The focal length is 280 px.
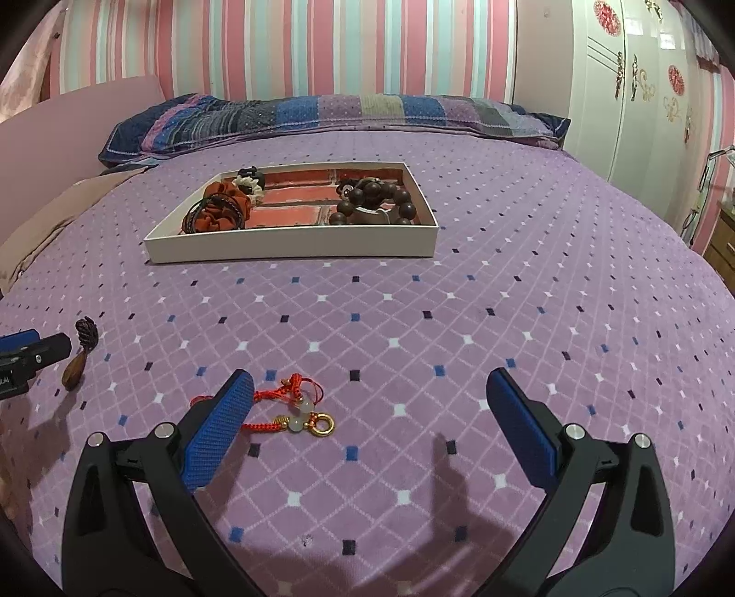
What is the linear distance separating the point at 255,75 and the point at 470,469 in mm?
1903

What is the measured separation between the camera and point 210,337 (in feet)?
0.624

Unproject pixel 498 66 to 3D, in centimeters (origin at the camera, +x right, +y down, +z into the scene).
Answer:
(81.4, -139.4, 119.0)

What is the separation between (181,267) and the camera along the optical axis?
0.265 meters

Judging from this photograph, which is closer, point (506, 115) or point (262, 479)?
point (262, 479)

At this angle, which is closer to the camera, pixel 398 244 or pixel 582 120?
pixel 398 244

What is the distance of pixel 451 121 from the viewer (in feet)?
3.089

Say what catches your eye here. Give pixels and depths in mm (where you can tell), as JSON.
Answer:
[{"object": "pendant", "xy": [76, 368]}, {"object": "tray", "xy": [294, 246], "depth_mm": 266}, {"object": "charm", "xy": [297, 423], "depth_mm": 140}]

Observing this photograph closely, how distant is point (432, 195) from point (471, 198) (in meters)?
0.064

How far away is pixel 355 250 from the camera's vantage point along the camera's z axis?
0.889 ft

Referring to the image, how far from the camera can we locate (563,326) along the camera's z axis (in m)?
0.199

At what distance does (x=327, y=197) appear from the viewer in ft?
1.294

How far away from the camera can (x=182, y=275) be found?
25.3cm

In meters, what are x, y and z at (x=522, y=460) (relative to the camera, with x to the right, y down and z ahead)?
(0.051, 0.055, 0.070)

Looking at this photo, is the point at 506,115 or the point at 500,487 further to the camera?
the point at 506,115

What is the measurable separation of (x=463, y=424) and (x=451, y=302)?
4.16 inches

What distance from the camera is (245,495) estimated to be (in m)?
0.107

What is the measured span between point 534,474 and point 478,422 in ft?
0.277
